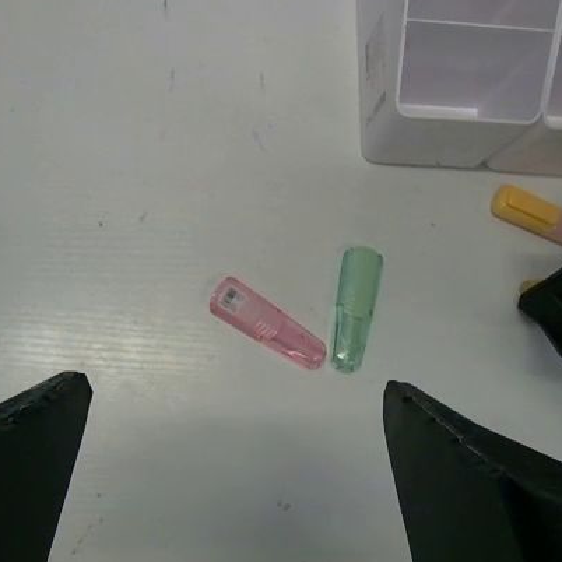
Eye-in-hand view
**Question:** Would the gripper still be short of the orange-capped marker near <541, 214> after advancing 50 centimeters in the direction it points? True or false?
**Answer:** false

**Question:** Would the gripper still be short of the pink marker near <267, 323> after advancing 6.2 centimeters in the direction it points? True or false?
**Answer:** true

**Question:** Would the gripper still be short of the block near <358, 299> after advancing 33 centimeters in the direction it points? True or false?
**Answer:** false

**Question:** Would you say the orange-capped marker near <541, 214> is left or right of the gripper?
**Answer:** right

